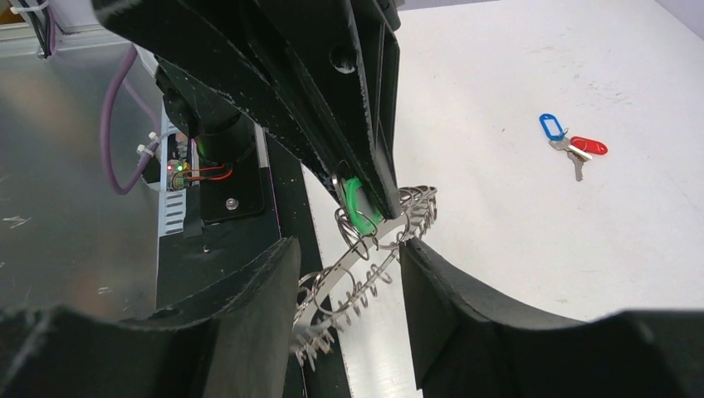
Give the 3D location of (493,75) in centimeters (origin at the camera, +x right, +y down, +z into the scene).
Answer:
(21.1, -18.9, 53.4)

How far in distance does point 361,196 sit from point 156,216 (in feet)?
1.11

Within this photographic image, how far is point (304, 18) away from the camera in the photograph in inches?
3.63

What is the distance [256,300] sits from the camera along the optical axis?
0.275ft

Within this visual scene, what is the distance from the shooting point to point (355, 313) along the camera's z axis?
34.9cm

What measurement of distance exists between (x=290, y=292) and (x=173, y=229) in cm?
31.5

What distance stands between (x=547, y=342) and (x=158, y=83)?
393mm

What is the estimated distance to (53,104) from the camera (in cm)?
48.1

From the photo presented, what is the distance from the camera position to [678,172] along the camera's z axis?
447 millimetres

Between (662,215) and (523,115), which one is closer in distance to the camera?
(662,215)

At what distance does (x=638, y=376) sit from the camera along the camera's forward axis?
3.1 cm

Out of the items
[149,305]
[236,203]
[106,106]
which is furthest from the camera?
[236,203]

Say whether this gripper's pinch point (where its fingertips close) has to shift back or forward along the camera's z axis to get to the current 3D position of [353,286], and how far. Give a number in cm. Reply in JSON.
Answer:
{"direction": "forward", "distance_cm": 20.8}

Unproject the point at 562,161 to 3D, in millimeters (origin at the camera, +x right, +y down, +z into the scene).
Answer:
(267, -52, 452)

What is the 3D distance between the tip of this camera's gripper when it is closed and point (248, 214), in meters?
0.27

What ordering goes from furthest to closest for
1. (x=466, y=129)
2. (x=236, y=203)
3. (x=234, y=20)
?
(x=466, y=129), (x=236, y=203), (x=234, y=20)

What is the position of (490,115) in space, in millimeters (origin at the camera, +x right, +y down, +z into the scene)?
(189, -119, 490)

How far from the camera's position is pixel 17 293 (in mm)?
350

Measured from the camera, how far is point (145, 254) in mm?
375

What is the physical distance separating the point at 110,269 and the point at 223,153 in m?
0.17

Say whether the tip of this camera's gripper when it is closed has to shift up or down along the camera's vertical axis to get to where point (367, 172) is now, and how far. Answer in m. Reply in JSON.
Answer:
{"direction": "up", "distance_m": 0.029}

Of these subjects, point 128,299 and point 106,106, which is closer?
point 106,106

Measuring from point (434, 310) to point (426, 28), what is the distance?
59.9cm

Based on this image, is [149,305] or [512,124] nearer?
[149,305]

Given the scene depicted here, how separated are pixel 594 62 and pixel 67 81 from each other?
78.9cm

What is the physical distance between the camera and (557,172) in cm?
44.3

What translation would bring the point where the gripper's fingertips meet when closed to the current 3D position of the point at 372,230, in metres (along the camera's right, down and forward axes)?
(0.009, -0.006, -0.002)
